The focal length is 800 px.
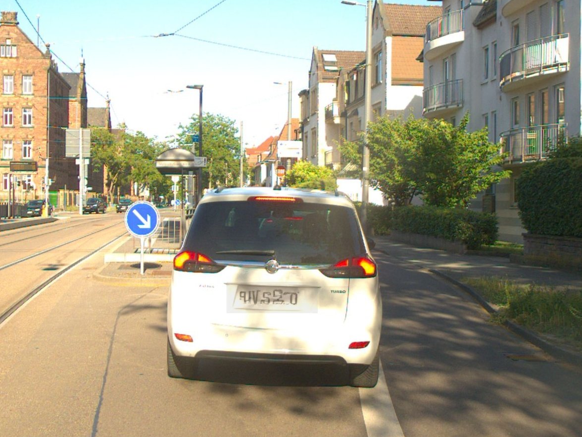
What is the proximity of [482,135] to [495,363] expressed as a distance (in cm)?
2206

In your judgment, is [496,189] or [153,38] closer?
[153,38]

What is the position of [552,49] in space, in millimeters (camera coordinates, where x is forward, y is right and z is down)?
(26764, 8551, -5280)

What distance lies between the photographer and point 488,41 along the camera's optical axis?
34.3m

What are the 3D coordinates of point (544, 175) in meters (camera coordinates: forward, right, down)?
(18.44, 5.67, -0.92)

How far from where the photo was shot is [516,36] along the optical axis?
3079cm

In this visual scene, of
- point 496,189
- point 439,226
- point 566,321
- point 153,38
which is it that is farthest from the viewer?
point 496,189

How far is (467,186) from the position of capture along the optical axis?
2941 cm

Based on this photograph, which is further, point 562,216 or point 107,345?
point 562,216

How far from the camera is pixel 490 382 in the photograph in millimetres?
7273

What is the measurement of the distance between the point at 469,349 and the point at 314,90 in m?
61.0

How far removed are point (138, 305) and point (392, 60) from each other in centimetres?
4092

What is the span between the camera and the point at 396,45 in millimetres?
50268

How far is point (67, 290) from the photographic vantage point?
13299mm

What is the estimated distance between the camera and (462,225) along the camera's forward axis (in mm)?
24017

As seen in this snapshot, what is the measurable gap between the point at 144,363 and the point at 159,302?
4506 mm

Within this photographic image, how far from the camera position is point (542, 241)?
1894 cm

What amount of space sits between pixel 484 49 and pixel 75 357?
30.4m

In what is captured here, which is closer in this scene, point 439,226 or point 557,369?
point 557,369

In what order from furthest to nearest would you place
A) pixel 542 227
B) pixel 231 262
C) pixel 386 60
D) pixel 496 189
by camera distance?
pixel 386 60, pixel 496 189, pixel 542 227, pixel 231 262

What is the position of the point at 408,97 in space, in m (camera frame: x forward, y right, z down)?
(50.35, 7.31, -7.16)

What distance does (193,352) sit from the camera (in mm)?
6291

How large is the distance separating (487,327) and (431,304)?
218 cm
